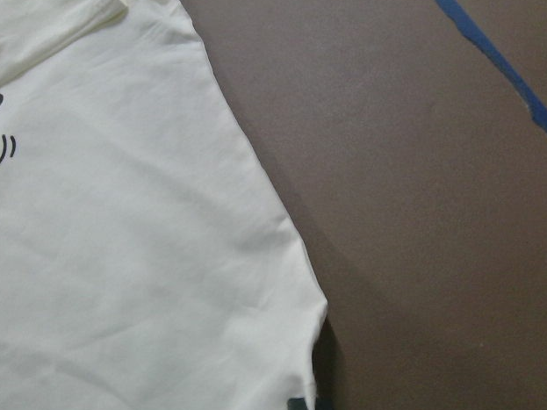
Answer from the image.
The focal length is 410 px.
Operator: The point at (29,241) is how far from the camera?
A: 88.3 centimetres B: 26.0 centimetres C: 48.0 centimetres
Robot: B
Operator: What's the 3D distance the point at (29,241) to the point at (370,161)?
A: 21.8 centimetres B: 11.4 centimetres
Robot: A
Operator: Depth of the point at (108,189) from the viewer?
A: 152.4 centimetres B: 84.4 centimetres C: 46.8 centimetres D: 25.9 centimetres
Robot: D
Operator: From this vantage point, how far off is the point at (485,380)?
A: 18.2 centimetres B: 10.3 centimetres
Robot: A
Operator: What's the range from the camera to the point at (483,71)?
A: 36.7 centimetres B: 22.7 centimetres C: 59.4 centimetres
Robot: B
